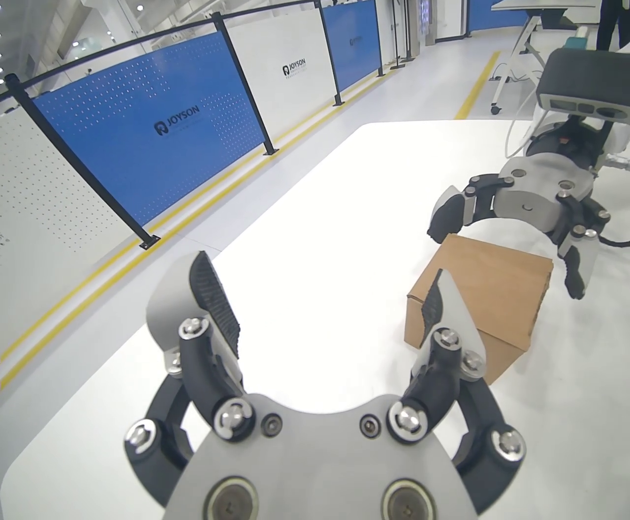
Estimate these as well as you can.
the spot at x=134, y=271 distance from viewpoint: 63.2 in
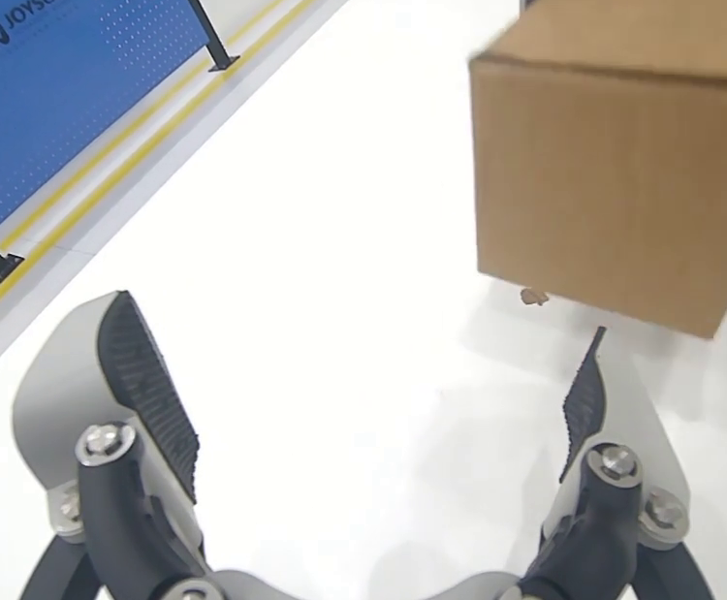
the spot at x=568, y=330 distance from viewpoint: 8.4 in
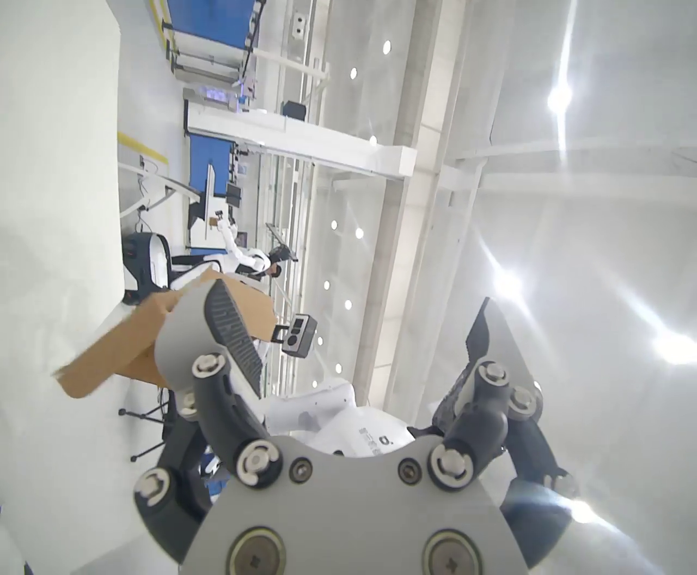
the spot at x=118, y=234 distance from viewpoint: 22.4 in
